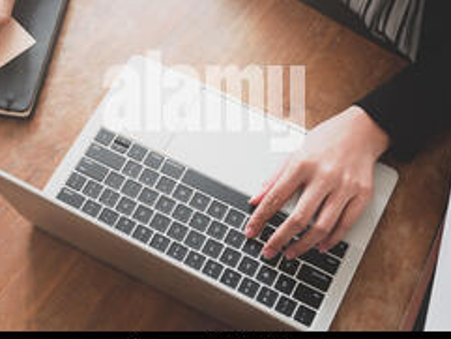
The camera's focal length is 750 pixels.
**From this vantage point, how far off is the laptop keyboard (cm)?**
65.1 cm

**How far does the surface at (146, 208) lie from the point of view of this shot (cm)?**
65.7 cm

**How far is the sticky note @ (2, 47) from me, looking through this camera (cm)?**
72.4 cm

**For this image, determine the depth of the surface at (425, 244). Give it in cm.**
66.8 cm

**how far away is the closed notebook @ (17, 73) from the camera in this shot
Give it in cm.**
71.6 cm

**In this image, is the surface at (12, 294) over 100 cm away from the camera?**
no

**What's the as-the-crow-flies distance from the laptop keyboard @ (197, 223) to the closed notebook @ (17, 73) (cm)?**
22.7 cm

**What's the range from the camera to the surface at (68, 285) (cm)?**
66.3 cm

